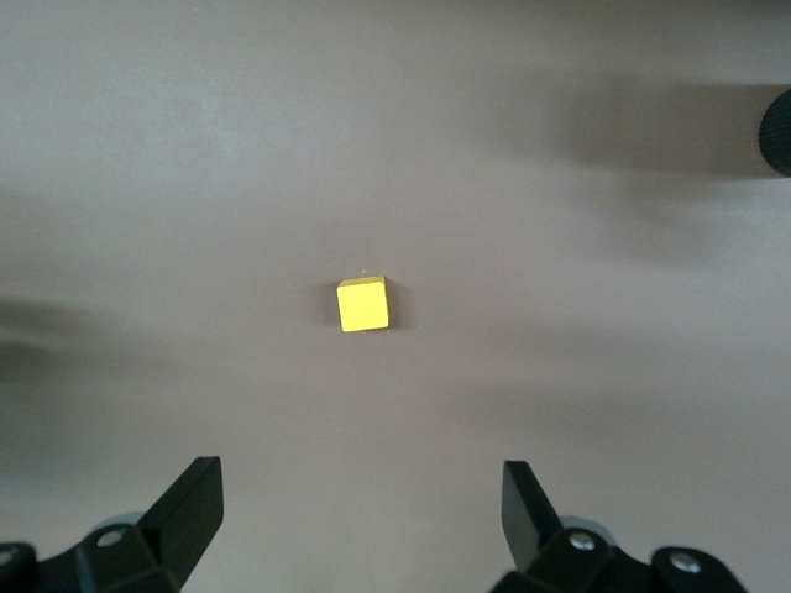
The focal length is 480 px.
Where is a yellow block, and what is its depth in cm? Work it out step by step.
Position in the image: (361, 295)
Edges: (360, 278), (366, 329)
Size in the image = √((366 - 360)² + (329 - 278)²) = 51 px
Actual size ≈ 5.6 cm
Distance = focal length × actual size / size in the image = 480 × 5.6 / 51 = 52.7 cm
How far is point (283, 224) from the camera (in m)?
0.543
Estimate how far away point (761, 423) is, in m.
0.572
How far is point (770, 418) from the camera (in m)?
0.570
